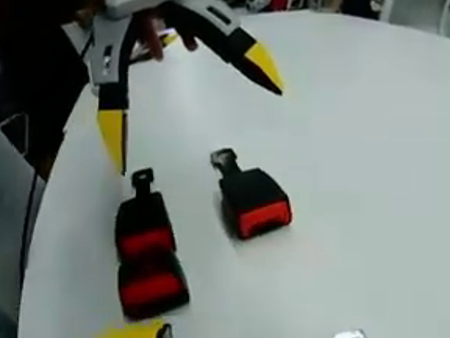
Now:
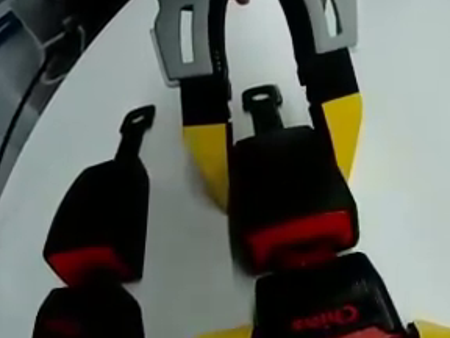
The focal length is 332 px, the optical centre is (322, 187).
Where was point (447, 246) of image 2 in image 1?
[337, 214]
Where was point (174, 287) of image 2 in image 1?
[194, 254]
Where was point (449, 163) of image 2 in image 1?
[335, 178]
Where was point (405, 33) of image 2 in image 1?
[305, 106]
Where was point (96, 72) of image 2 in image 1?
[83, 150]
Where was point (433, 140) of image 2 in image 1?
[325, 168]
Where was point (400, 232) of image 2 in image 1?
[310, 212]
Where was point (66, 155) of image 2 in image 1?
[87, 203]
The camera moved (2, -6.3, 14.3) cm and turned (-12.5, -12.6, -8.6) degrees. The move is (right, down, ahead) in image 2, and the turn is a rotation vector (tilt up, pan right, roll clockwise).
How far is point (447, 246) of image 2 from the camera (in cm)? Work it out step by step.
In image 1: (337, 214)
Lens distortion: too large to triangulate
Depth by eye ≈ 15.5 cm
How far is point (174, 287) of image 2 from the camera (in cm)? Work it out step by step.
In image 1: (194, 254)
Lens distortion: too large to triangulate
Depth by eye ≈ 14.2 cm
